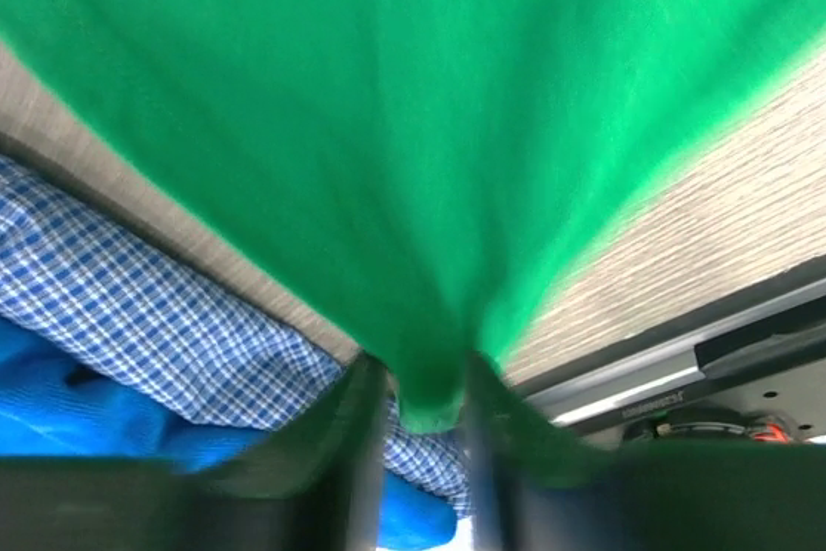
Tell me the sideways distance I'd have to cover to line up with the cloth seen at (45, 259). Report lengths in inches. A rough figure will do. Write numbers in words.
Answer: left: five inches
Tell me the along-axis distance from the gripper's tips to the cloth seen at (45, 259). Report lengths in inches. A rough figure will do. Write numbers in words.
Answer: two inches
